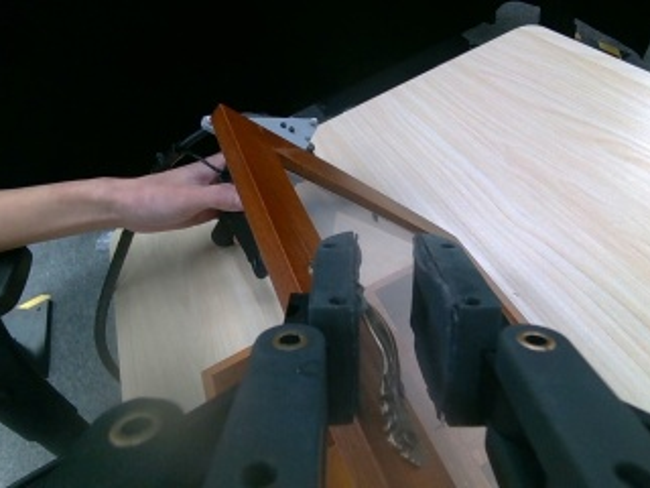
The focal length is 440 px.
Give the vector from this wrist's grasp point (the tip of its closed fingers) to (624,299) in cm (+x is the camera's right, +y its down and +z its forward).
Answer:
(20.3, 3.4, 19.6)

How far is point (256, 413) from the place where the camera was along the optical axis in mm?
56

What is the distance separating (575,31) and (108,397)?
5.479 feet

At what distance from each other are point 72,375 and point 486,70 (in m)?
1.33

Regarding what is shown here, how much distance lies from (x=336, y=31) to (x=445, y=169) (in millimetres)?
699

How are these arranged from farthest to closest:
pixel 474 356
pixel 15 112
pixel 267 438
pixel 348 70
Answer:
pixel 348 70
pixel 15 112
pixel 474 356
pixel 267 438

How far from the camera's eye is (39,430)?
51.1 centimetres

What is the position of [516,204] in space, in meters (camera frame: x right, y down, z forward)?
(0.173, -0.036, 0.388)

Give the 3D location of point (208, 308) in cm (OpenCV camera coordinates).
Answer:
(-10.8, 5.9, 41.5)

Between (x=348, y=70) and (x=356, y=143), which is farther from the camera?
(x=348, y=70)

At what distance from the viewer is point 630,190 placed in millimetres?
362

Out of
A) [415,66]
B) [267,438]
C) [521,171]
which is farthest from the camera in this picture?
[415,66]

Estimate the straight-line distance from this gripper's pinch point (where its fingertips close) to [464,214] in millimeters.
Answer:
311

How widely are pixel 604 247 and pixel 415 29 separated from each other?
93.0 centimetres

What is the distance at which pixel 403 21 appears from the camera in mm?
1064

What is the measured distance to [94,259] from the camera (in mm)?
1595

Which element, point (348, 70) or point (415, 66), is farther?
point (415, 66)

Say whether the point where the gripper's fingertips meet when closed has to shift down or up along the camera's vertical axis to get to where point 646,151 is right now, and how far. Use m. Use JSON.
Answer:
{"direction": "up", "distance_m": 0.090}

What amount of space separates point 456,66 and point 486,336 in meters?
0.55

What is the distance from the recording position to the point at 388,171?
1.521 feet

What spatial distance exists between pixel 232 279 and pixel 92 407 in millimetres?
1018

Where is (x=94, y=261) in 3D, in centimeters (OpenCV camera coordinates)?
(-80.9, 6.1, 158.9)

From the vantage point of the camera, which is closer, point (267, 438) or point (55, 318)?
point (267, 438)

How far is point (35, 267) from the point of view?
1.66 metres

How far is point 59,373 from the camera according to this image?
131.0 centimetres

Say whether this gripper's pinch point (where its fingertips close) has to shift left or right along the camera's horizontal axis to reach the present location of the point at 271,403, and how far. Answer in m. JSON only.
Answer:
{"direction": "left", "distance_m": 0.021}

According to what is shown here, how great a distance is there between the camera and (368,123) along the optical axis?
1.725ft
